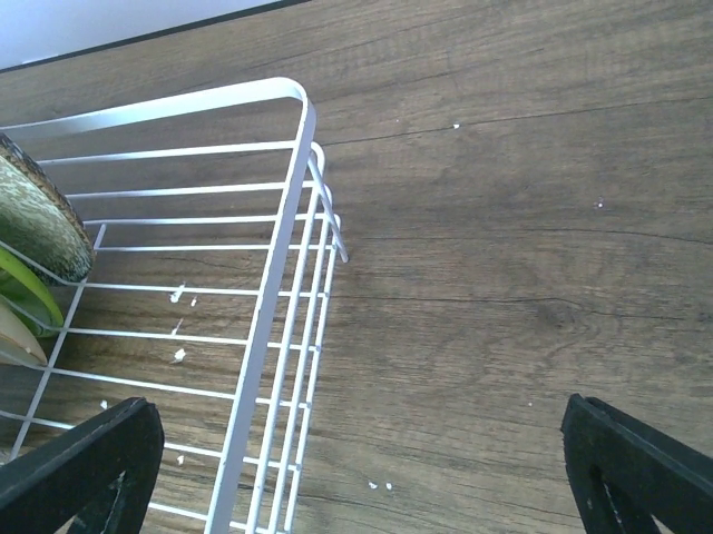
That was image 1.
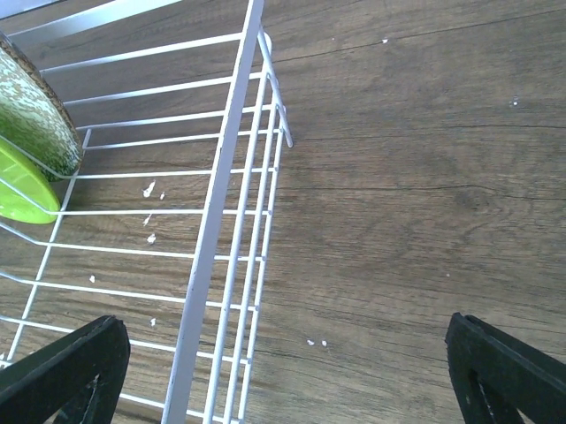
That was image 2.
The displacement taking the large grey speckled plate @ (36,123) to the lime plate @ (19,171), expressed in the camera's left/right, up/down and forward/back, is 9 mm to the left, 36 mm down and 6 mm back.
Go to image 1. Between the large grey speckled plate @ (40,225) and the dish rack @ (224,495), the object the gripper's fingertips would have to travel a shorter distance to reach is the dish rack.
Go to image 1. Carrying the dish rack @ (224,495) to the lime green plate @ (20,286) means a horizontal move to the left in the frame.
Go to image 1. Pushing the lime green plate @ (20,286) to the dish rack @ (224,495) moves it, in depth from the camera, closer
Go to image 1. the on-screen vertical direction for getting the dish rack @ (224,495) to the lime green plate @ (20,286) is up
